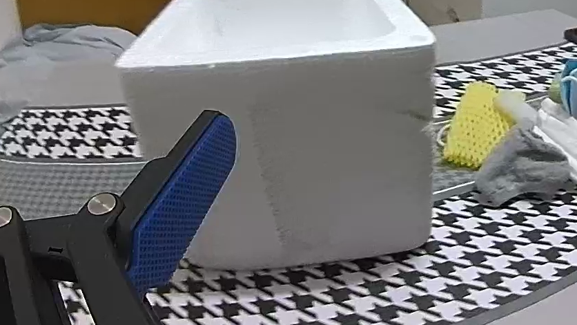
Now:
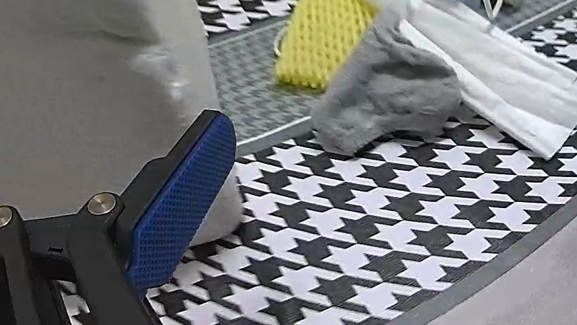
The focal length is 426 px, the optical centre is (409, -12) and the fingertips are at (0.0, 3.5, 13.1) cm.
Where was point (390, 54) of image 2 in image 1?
[529, 145]
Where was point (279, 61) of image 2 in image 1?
[445, 147]
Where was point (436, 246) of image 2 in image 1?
[552, 257]
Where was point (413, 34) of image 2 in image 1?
[542, 134]
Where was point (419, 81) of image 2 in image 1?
[545, 162]
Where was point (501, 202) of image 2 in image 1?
out of view
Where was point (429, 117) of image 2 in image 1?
[550, 184]
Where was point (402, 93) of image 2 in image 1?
[534, 169]
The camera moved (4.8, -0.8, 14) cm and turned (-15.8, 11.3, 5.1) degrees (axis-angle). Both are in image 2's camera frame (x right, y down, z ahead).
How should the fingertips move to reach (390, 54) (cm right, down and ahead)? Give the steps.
In image 1: (529, 145)
Lens distortion: too large to triangulate
Depth ~ 22.5 cm
Right of the camera = (x - centre x) * depth / focal length = (390 - 409) * 22.5 / 426 = -1.0 cm
Down from the camera = (y - centre y) * depth / focal length = (54 - (-12)) * 22.5 / 426 = 3.5 cm
Offset = (right, down, depth) - fingertips = (-1.0, 3.5, 22.5) - (0.0, 3.5, 13.1) = (-1.0, 0.0, 9.4) cm
Would the fingertips close on that exact spot? no
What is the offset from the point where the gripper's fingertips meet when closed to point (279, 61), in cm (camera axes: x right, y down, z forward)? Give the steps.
In image 1: (445, 147)
Lens distortion: too large to triangulate
Depth ~ 25.6 cm
Right of the camera ~ -8.1 cm
Down from the camera ~ 4.6 cm
Offset = (right, down, depth) - fingertips = (-8.1, 4.6, 25.6) - (0.0, 3.5, 13.1) = (-8.1, 1.1, 12.5) cm
Would the fingertips close on that exact spot? no
